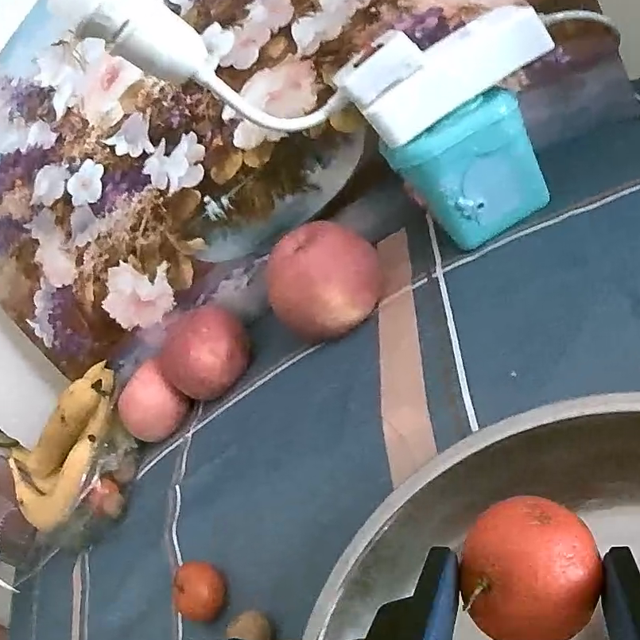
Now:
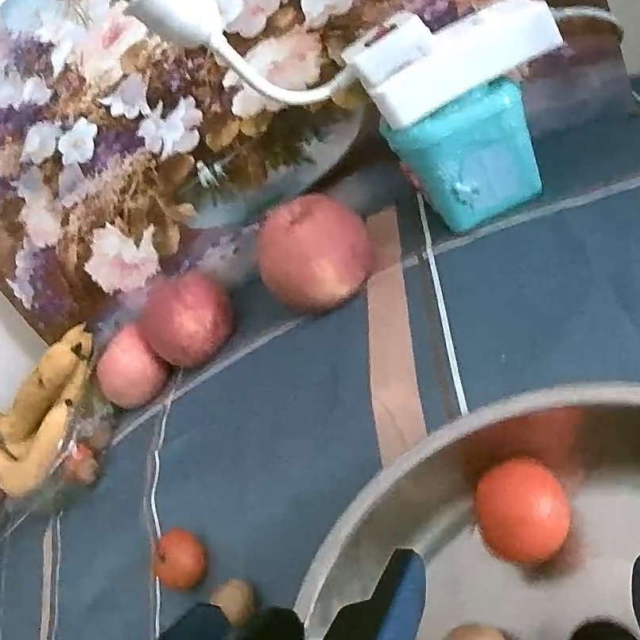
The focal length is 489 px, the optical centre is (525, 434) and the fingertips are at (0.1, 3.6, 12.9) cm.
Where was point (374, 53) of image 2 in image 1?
[362, 73]
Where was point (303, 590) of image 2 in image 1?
[312, 619]
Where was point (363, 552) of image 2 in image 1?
[373, 578]
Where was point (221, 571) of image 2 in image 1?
[239, 601]
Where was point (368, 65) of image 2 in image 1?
[358, 86]
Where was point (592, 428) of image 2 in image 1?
[606, 440]
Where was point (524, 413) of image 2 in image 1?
[533, 427]
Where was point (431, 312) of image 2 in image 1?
[440, 332]
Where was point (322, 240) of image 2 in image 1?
[328, 266]
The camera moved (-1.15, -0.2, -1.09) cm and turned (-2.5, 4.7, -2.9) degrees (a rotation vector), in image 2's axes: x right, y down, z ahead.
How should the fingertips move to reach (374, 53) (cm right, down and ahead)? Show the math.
Match in image 1: (362, 73)
Lens distortion: noticeable, but triangulation still works here
With the camera's turn undone = (362, 73) rotated by (2.5, -4.7, 2.9) degrees = (330, 17)
Shift in x = 330 - 374 = -44 px
Pixels from centre = 330 - 525 = -195 px
Depth = (focal length · move right - pixels from centre · move ahead) / shift = (489 · (-1.15) - (-195) · (-1.09)) / (-44) = (-562.35 - 212.55) / (-44) = -774.9 / (-44) = 17.6 cm
Right of the camera ≈ -7.4 cm
Down from the camera ≈ -18.6 cm
Offset = (right, down, depth) - fingertips = (-7.4, -18.6, 17.6) - (0.1, 3.6, 12.9) = (-7.5, -22.2, 4.7) cm
Would closing now pinch that exact spot? no
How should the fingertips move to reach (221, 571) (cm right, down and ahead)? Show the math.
Match in image 1: (239, 601)
Lens distortion: noticeable, but triangulation still works here
With the camera's turn undone = (239, 601) rotated by (2.5, -4.7, 2.9) degrees = (179, 570)
Shift in x = 179 - 221 = -42 px
Pixels from centre = 179 - 525 = -346 px
Depth = (focal length · move right - pixels from centre · move ahead) / shift = (489 · (-1.15) - (-346) · (-1.09)) / (-42) = (-562.35 - 377.14) / (-42) = -939.49 / (-42) = 22.4 cm
Right of the camera ≈ -16.7 cm
Down from the camera ≈ 7.5 cm
Offset = (right, down, depth) - fingertips = (-16.7, 7.5, 22.4) - (0.1, 3.6, 12.9) = (-16.8, 3.9, 9.5) cm
Would closing now pinch that exact spot? no
